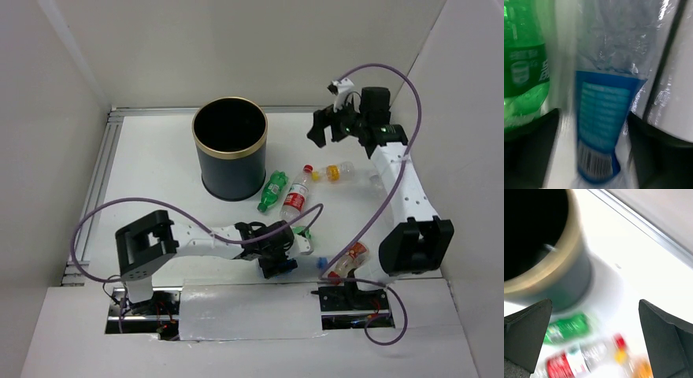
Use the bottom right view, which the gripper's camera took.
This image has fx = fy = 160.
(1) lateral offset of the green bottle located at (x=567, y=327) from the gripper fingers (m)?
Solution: left: 0.075 m
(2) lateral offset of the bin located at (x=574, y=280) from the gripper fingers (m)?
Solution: left: 0.049 m
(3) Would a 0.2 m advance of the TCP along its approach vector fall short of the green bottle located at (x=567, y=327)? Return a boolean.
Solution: false
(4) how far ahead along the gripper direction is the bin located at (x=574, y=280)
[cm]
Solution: 12.8 cm
